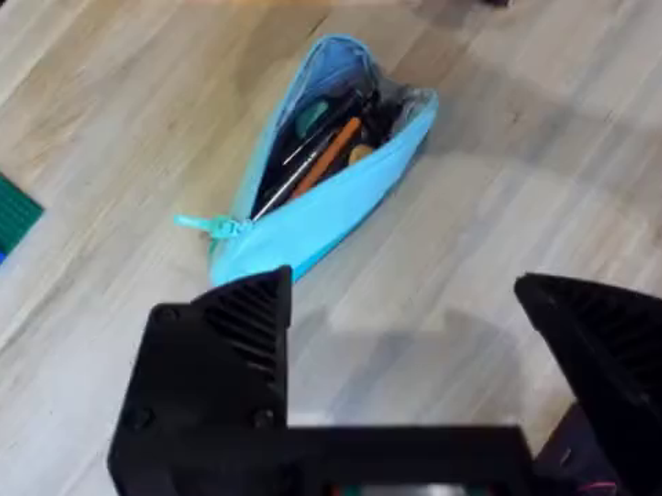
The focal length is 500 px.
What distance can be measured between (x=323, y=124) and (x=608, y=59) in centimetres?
27.0

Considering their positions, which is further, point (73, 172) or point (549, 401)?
point (73, 172)

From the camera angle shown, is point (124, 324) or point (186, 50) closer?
point (124, 324)

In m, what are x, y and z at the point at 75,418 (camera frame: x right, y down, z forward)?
(-0.229, 0.153, 0.432)

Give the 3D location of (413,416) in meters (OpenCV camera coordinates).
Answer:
(0.067, 0.139, 0.419)

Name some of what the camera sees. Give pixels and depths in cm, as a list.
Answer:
- orange pen (328, 149): 43.6 cm

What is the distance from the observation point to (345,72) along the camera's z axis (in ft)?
1.430

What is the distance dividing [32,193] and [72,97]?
109 millimetres

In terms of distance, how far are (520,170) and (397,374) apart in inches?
8.30

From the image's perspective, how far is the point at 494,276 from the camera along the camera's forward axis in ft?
1.449

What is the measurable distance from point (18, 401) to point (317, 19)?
0.465 m

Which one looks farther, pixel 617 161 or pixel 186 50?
pixel 186 50

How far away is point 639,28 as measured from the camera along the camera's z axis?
1.599ft

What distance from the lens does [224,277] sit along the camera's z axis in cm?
39.4

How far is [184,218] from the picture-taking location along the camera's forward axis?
38.8cm

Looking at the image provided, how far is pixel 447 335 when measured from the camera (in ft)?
1.418

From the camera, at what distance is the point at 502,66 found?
486 millimetres

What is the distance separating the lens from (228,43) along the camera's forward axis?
0.509 meters
